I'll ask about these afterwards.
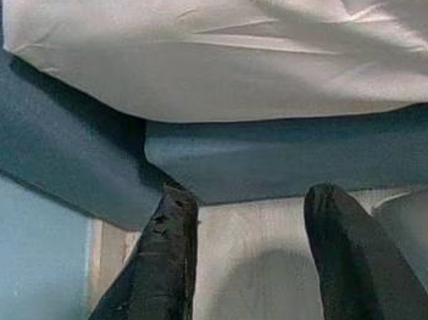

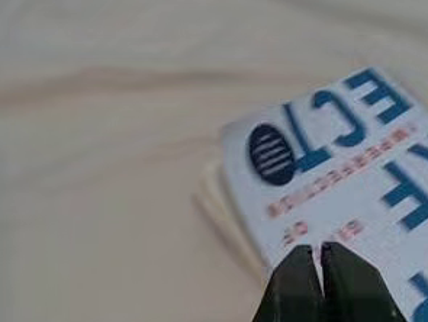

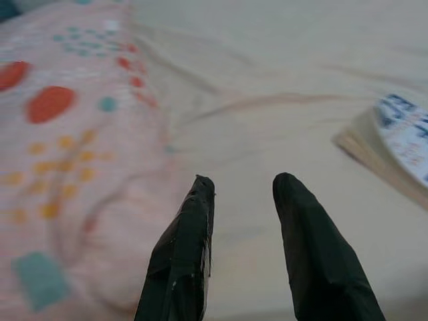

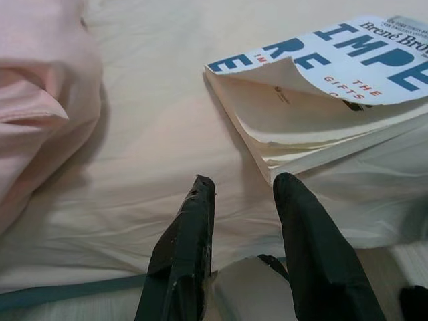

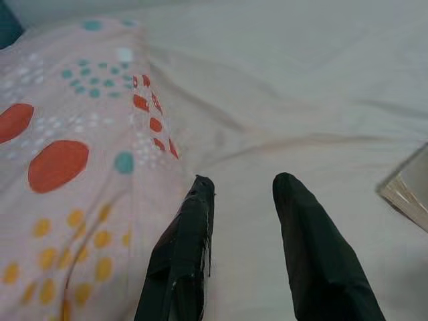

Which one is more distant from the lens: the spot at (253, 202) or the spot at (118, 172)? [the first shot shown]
The spot at (253, 202)
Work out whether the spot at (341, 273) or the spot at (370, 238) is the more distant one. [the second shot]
The spot at (370, 238)
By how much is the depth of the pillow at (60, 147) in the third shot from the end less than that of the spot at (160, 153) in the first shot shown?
197 mm
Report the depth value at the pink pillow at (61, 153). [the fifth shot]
271 mm
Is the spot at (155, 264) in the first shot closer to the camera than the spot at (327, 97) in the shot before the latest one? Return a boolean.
True
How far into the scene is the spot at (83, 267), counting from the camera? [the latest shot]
209 mm
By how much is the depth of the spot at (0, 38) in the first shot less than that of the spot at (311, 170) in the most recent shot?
118 mm
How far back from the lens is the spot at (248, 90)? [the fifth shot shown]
517 mm
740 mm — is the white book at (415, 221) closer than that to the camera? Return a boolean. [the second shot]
True
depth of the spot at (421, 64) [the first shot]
283 mm
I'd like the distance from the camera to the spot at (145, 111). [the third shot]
367 mm
